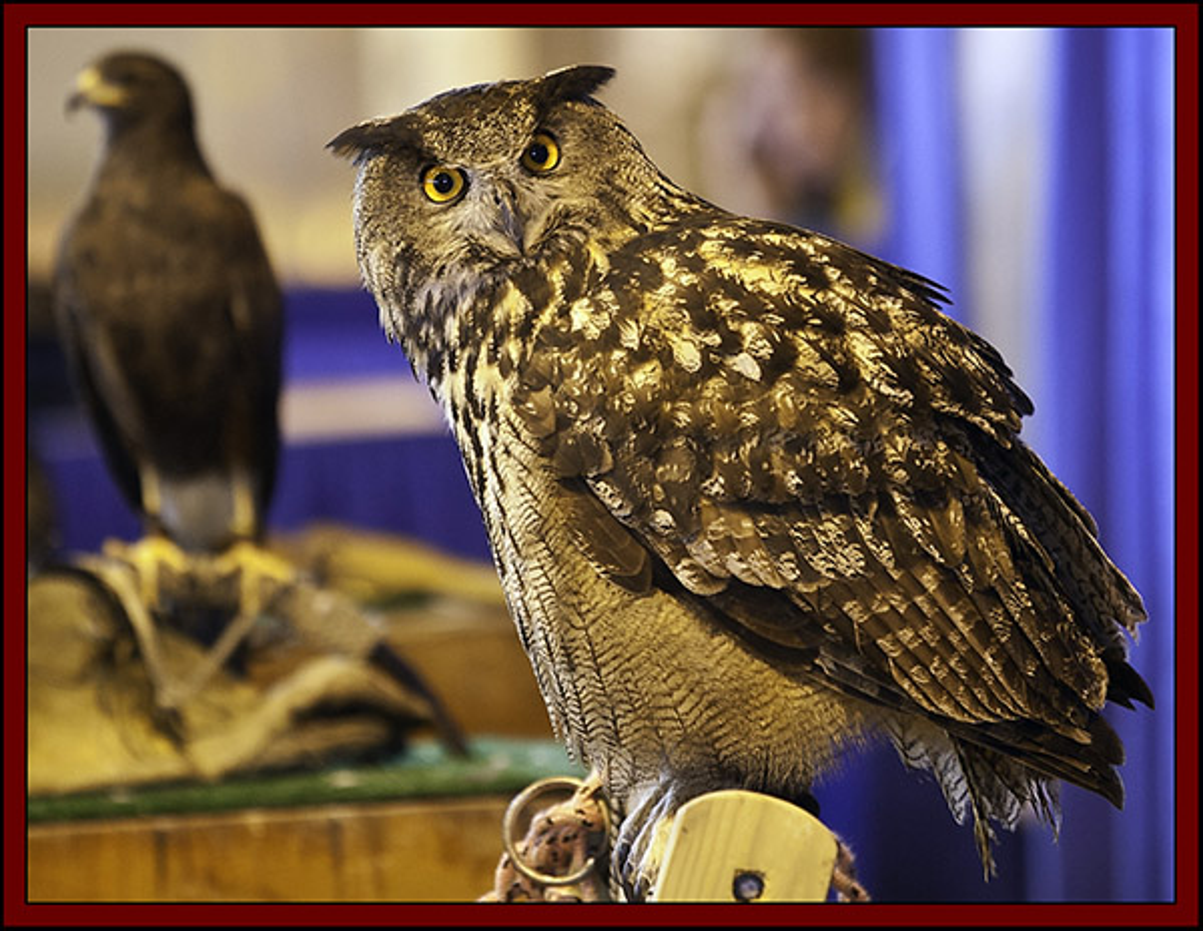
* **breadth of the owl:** 30.3 cm
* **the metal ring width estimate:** 5.9 cm
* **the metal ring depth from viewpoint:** 106.2 cm
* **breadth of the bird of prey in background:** 18.0 cm
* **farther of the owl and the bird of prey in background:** the bird of prey in background
